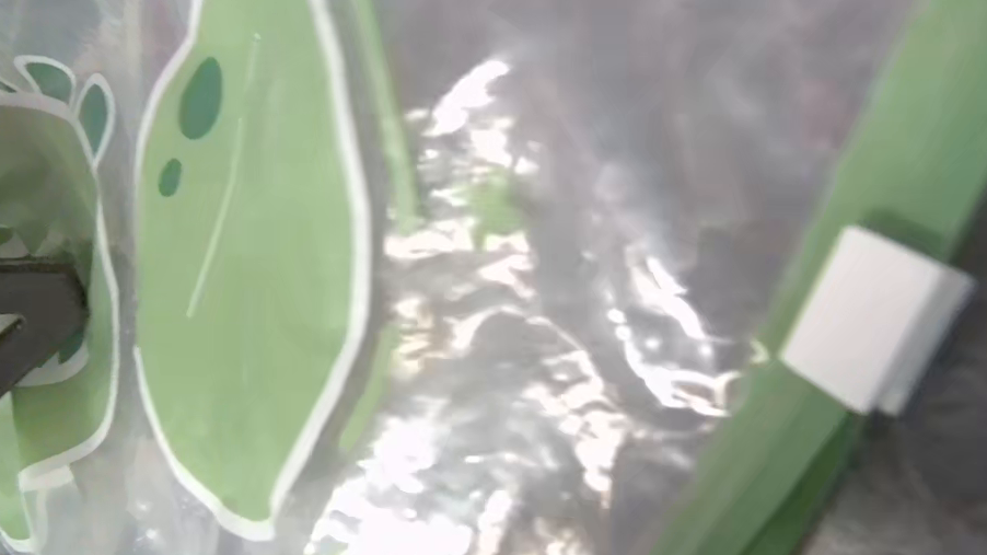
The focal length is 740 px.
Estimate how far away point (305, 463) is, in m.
0.15
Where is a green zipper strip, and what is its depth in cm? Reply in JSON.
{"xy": [949, 115], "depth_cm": 7.3}
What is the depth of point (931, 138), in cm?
7.4
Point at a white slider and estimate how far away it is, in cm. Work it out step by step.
Location: (875, 318)
Endpoints: (834, 398), (913, 250)
Size in the image = sqrt((913 - 834)**2 + (398 - 250)**2) = 168 px
Actual size ~ 1.6 cm
Depth = focal length * actual size / size in the image = 740 * 1.6 / 168 = 7.0 cm
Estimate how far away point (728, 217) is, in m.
0.09
